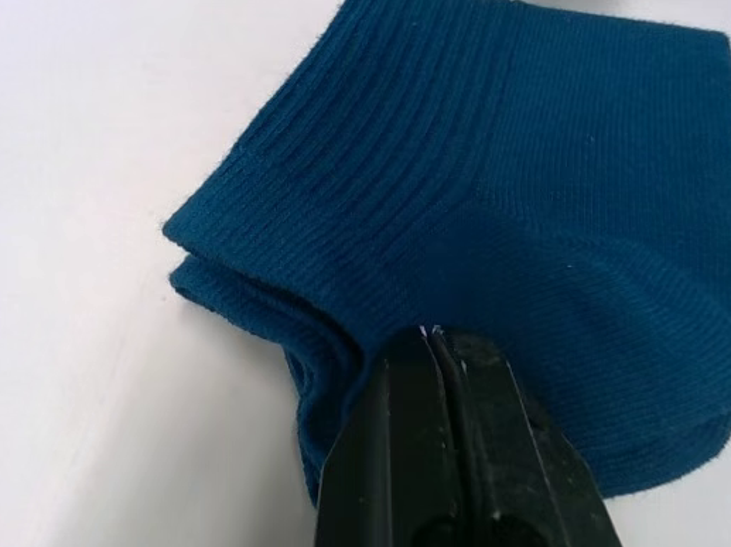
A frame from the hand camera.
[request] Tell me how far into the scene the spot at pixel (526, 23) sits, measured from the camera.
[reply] 12.1 centimetres
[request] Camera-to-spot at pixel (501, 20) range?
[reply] 12.0 centimetres
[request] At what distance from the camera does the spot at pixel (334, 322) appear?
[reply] 9.3 centimetres
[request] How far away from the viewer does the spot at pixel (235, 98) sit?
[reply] 15.3 centimetres
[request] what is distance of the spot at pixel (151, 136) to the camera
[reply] 14.9 centimetres
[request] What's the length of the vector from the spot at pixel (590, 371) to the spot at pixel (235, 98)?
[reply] 11.7 centimetres
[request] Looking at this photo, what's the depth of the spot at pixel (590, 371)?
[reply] 8.1 centimetres
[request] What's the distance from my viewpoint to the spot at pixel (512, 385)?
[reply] 7.1 centimetres
